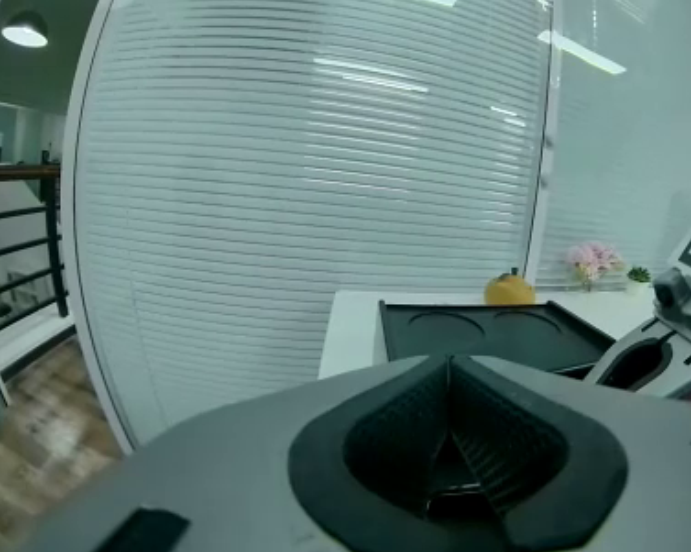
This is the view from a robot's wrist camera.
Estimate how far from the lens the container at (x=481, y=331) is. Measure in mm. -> about 273 mm
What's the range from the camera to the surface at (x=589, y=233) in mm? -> about 515 mm
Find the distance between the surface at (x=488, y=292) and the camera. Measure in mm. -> about 480 mm
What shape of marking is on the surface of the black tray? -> Round outlines
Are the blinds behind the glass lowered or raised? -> Lowered
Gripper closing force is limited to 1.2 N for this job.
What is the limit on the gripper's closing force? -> 1.2 N
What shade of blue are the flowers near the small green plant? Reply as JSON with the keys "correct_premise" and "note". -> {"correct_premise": false, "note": "The flowers are pink, not blue."}
